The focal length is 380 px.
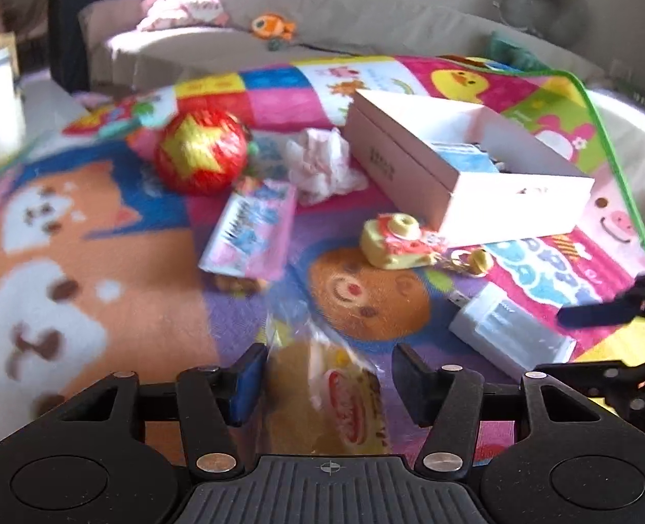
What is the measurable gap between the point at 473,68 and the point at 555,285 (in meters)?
0.535

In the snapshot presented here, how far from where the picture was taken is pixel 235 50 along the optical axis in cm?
120.0

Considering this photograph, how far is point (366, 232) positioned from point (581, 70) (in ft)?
3.529

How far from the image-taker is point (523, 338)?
8.04 inches

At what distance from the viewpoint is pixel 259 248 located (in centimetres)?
22.7

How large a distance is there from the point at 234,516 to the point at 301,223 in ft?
0.831

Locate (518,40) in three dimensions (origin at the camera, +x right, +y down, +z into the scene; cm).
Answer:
(59.7, -67.6, 92.4)

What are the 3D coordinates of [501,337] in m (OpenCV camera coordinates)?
(0.105, 0.045, 0.207)

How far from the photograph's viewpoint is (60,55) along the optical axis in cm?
153.9

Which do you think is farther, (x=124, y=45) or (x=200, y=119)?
(x=124, y=45)

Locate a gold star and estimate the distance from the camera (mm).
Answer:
(202, 155), 272 mm

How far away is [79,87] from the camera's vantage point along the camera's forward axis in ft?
5.502

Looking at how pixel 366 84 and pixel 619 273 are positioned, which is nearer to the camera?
pixel 619 273

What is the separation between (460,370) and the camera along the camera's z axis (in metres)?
0.098

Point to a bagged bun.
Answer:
(328, 407)

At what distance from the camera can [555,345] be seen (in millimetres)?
197

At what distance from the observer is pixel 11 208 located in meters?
0.260

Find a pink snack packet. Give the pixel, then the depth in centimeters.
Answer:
(251, 232), 23.8 centimeters

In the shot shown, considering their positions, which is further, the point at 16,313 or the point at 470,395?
the point at 16,313

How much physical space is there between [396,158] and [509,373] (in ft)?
0.651

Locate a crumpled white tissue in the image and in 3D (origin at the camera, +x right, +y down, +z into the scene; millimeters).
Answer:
(323,166), at (0, -73, 287)
